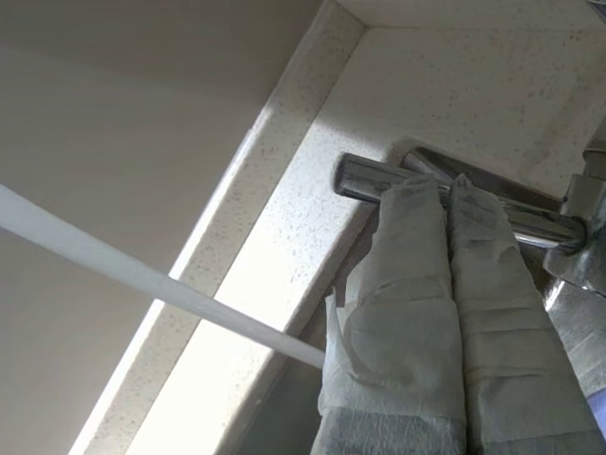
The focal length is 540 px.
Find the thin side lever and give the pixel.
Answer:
(369, 177)

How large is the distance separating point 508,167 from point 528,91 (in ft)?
0.164

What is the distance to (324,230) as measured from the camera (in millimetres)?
433

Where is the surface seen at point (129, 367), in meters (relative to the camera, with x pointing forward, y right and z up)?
(0.567, -0.169, -0.140)

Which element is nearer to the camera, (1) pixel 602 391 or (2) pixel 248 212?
(1) pixel 602 391

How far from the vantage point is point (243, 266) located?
1.758 ft

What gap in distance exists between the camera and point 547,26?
30.0 cm

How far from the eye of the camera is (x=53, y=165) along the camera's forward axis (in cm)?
49.4

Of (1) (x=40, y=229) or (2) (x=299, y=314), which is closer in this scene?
(1) (x=40, y=229)

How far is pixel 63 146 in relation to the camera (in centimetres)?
49.2

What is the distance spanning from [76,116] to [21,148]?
50 mm

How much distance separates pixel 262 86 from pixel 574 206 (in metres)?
0.413

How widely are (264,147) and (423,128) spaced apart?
0.657ft

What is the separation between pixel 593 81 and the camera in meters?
0.258

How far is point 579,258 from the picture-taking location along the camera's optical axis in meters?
0.147

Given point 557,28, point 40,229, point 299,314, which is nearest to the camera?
point 40,229

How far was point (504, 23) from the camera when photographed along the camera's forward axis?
33.5cm

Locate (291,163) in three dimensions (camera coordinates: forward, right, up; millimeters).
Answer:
(544, -10, 64)
